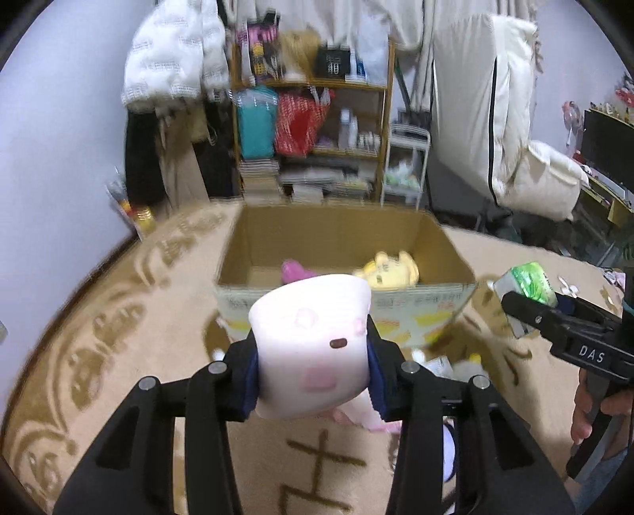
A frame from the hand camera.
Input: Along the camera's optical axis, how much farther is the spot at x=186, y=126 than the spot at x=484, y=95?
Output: 39.0 cm
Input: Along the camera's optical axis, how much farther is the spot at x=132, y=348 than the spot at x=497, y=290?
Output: 7.7 cm
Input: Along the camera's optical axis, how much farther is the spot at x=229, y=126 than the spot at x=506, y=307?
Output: 92.8 cm
